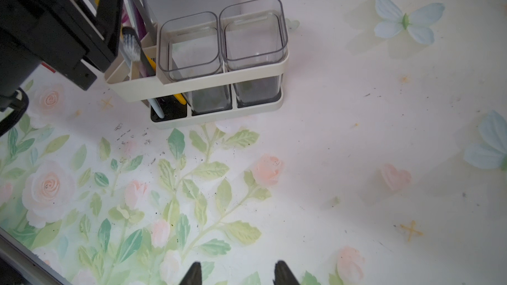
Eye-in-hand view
### Horizontal and vertical move so the jaws point at the toothbrush holder @ (196,85)?
In its own frame, the gripper should go toward the toothbrush holder @ (196,85) by 5.6 centimetres to the left and 6.4 centimetres up.

### How much further along its pointing direction must the tool tip go to reach the level of the toothbrush holder @ (196,85)?
Looking down the gripper's axis, the fingertips are behind the toothbrush holder @ (196,85) by 19.1 centimetres.

